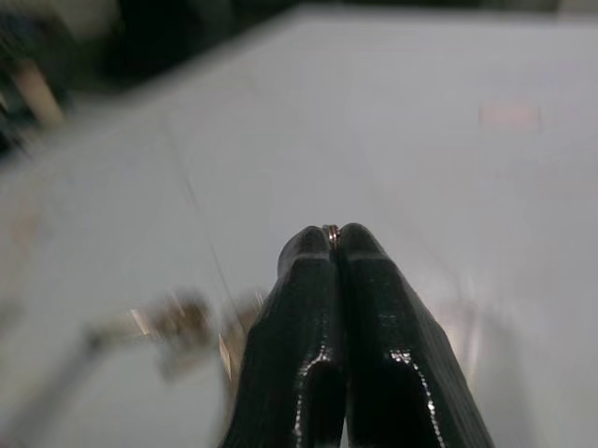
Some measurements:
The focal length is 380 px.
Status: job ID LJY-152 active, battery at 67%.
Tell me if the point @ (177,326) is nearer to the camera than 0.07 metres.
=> no
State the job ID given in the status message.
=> LJY-152
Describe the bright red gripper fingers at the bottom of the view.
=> The gripper fingers at the bottom are black, not red.
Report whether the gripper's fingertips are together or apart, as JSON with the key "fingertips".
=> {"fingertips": "together"}
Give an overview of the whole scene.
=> A pale, smooth surface fills most of the view and is out of focus. A dark two-fingered gripper reaches in from the bottom, with some blurry brownish and metallic-looking items to its left. The background at the top left is dark and cluttered.
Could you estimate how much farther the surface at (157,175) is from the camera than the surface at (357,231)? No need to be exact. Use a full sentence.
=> Relative to the camera, the surface at (157,175) is deeper than the surface at (357,231) by 0.18 metres.
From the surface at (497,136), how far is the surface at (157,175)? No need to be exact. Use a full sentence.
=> The Euclidean distance from the surface at (497,136) to the surface at (157,175) measures 0.25 metres.
